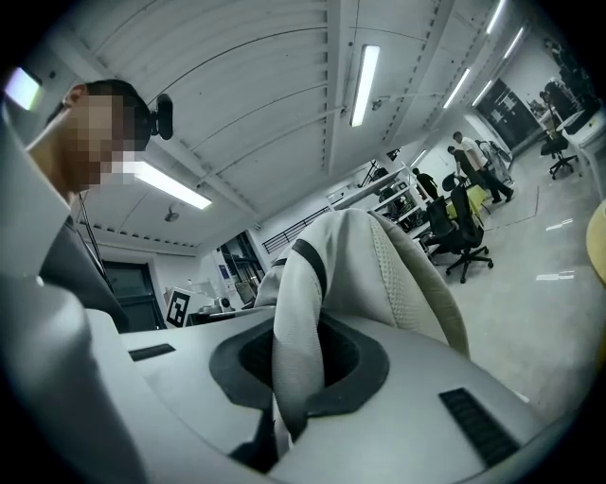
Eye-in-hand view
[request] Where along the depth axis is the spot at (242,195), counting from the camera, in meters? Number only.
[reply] 2.61
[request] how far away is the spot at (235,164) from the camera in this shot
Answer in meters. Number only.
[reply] 1.88
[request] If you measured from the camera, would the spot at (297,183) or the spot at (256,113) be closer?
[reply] spot at (256,113)
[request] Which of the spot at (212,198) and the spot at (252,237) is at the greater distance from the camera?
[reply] spot at (252,237)
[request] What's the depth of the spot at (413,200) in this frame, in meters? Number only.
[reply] 2.74
